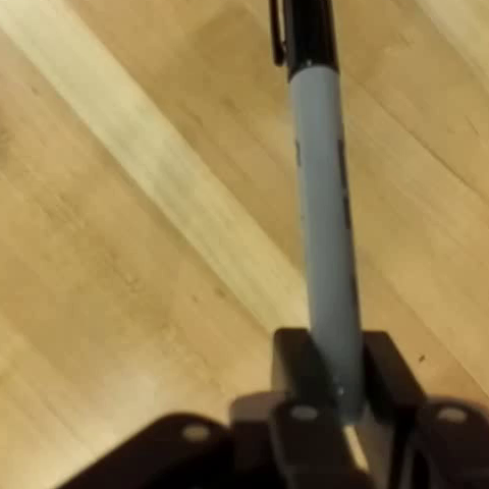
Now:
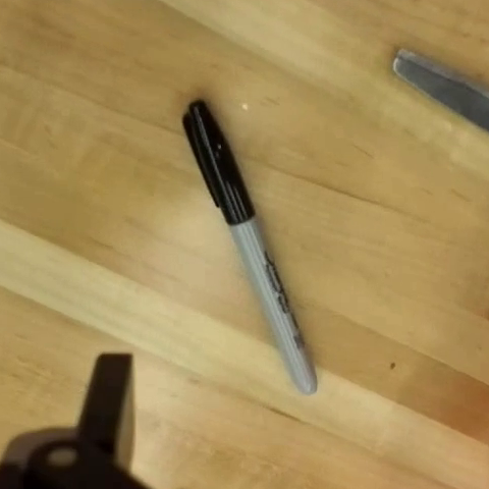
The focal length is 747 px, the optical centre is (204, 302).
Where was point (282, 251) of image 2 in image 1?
[360, 193]
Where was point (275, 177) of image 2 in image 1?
[380, 116]
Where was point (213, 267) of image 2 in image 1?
[286, 181]
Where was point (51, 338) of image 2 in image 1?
[100, 189]
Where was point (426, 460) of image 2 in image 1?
hidden
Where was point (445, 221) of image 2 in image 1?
out of view
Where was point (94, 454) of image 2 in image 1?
on the gripper
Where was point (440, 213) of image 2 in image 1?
out of view
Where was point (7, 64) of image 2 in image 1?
out of view
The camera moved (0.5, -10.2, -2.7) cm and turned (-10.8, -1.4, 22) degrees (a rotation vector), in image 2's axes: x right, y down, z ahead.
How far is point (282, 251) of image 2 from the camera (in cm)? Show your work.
In image 1: (360, 193)
Lens distortion: small
Corrected for the turn = (360, 193) rotated by (10.8, 1.4, -22) degrees = (305, -13)
Disparity in y = -13 - 251 = -264 px
Pixels from centre = -13 - 302 = -315 px
Depth = (focal length × move down - pixels from centre × move ahead) / disparity = (747 × (-10.2) - (-315) × (-2.7)) / (-264) = (-7619.4 - 850.5) / (-264) = -8469.9 / (-264) = 32.1 cm
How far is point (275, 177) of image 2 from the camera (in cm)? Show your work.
In image 1: (380, 116)
Lens distortion: small
Corrected for the turn = (380, 116) rotated by (10.8, 1.4, -22) degrees = (296, -103)
Disparity in y = -103 - 177 = -280 px
Pixels from centre = -103 - 302 = -405 px
Depth = (focal length × move down - pixels from centre × move ahead) / disparity = (747 × (-10.2) - (-405) × (-2.7)) / (-280) = (-7619.4 - 1093.5) / (-280) = -8712.9 / (-280) = 31.1 cm
